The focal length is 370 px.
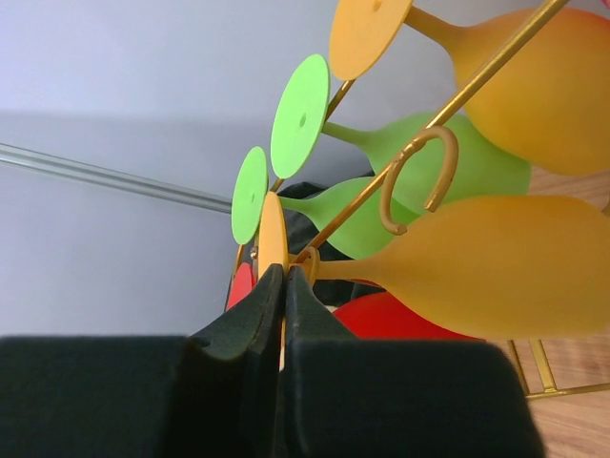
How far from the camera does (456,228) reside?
150mm

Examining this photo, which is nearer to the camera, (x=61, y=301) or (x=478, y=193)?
(x=478, y=193)

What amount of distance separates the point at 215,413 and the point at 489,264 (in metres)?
0.128

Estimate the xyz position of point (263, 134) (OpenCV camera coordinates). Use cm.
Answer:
(-5.7, -13.6, 54.5)

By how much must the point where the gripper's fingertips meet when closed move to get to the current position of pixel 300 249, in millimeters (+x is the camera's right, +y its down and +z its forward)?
(4, 12, 359)

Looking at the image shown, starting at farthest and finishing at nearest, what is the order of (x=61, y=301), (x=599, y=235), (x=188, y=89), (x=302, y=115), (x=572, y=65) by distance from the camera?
(x=61, y=301) → (x=188, y=89) → (x=302, y=115) → (x=572, y=65) → (x=599, y=235)

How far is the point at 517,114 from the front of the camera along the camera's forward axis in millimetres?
191

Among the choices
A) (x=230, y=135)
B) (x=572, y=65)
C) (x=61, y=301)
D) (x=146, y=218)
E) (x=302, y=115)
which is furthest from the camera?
(x=146, y=218)

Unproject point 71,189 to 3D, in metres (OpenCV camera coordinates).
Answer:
(-0.473, -0.076, 0.755)

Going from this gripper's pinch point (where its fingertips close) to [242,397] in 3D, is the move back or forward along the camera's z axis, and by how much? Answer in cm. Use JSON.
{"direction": "back", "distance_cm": 9.8}

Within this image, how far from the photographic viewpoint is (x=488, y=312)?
0.146m

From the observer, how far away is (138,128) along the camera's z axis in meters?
0.577

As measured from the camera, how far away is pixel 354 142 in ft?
0.790

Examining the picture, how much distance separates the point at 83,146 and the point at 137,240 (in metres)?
0.221

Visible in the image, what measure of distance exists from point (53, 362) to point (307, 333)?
0.055m

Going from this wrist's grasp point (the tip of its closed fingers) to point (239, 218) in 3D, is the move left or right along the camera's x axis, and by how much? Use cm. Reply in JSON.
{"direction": "left", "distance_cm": 4.4}

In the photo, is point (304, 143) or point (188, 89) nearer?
point (304, 143)

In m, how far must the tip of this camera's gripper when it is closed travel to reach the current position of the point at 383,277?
0.040

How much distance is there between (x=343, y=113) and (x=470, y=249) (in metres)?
0.357

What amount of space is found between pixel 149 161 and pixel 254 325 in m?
0.695

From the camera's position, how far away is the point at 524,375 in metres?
0.399

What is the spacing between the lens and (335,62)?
0.186 metres

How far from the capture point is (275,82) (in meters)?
0.427

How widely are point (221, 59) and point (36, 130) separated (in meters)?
0.431

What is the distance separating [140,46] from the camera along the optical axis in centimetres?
39.6

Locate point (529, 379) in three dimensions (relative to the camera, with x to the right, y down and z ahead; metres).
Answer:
(0.244, 0.164, 0.393)

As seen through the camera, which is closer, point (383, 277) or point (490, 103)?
point (383, 277)
